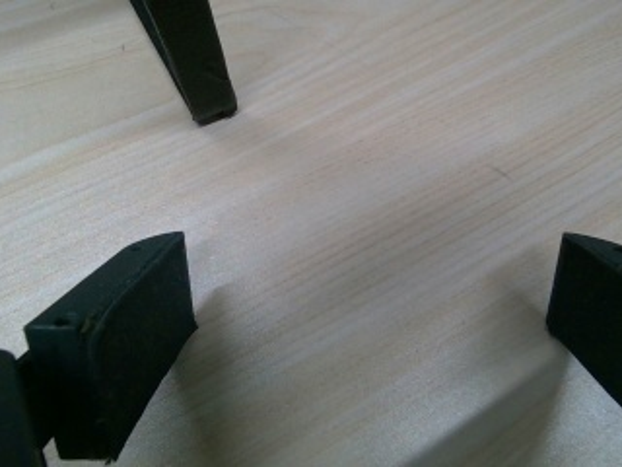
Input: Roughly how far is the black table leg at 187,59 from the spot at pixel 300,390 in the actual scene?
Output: ~3.6 in
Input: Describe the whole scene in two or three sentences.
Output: A pale wood-grain surface fills the view, with faint slanting grain lines. Two dark gripper fingers stand open at the left and right edges, casting soft shadows. A dark, tapered object extends into view from the top edge.
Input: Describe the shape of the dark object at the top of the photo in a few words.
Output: Long and narrow, with a blunt end
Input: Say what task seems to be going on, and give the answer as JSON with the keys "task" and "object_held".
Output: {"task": "unclear; the gripper is open above a wood-grain surface, perhaps approaching a dark object", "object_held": null}
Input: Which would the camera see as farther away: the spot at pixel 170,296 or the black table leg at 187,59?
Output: the black table leg at 187,59
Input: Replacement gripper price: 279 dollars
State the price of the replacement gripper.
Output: The replacement gripper costs 279 dollars.
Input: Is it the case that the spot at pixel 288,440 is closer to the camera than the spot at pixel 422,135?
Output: yes
